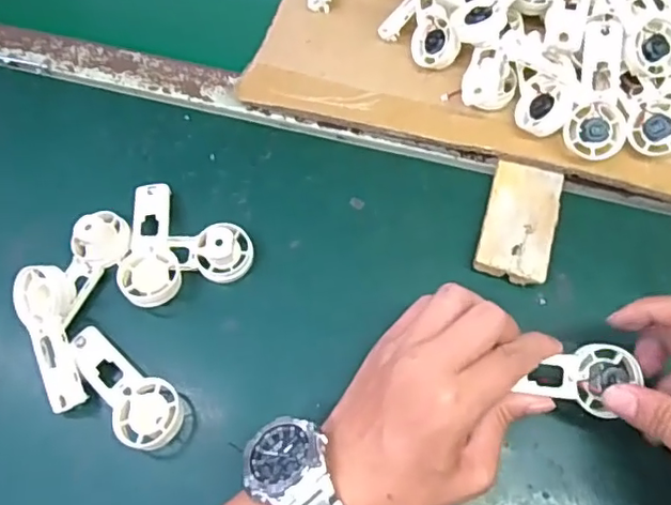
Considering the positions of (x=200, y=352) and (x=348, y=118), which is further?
(x=348, y=118)

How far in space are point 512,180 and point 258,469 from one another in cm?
26.3

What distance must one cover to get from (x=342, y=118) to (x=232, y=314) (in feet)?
0.55

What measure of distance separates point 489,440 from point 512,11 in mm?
311

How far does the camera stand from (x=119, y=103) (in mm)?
494

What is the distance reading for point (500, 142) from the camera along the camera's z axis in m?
0.45

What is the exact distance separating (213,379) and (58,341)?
0.10m

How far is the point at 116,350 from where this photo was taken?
405 millimetres

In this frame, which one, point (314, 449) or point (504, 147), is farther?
point (504, 147)

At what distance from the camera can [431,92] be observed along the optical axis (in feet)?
1.54

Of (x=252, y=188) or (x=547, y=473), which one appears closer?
(x=547, y=473)

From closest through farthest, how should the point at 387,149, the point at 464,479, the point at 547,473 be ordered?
the point at 464,479
the point at 547,473
the point at 387,149

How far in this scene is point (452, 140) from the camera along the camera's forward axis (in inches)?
17.84

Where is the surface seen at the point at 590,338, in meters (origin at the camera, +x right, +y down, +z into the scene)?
(0.166, 0.055, 0.409)

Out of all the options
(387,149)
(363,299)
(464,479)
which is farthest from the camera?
(387,149)

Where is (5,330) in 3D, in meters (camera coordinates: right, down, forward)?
(-0.228, 0.052, 0.430)

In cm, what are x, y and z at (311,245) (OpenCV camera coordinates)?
(-1.7, -0.6, 44.6)

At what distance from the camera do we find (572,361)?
0.36m

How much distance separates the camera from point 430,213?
451 millimetres

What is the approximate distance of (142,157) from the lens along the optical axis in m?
0.48

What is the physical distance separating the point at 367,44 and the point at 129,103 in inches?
7.91

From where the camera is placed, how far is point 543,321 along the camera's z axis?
415mm

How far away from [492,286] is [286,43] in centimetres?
25.8
